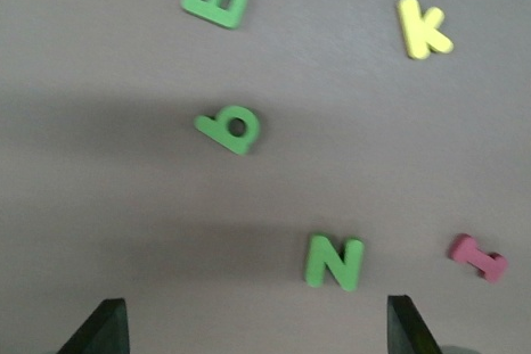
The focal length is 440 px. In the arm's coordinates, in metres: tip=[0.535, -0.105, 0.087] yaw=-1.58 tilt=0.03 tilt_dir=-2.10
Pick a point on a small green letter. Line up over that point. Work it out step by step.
Small green letter: at (218, 0)
Spot straight below the gripper: (263, 226)
Gap right in the image ≈ -0.020 m
Gap up in the image ≈ 0.126 m
Image right, in the arm's axes = (cos(yaw), sin(yaw)) = (cos(-1.58), sin(-1.58)) = (-0.009, -1.000)
Image up, in the arm's axes = (-sin(yaw), cos(yaw)) = (1.000, -0.009)
Move = gap right * image right + gap up * image up = -0.020 * (-0.009, -1.000) + 0.126 * (1.000, -0.009) = (0.126, 0.019) m
New position = tip + move = (0.535, -0.105) + (0.126, 0.019) = (0.661, -0.086) m
Length of the move = sqrt(0.126^2 + 0.019^2) = 0.127 m
Lined up before the move (within 0.02 m)? 0.127 >= 0.02, so no
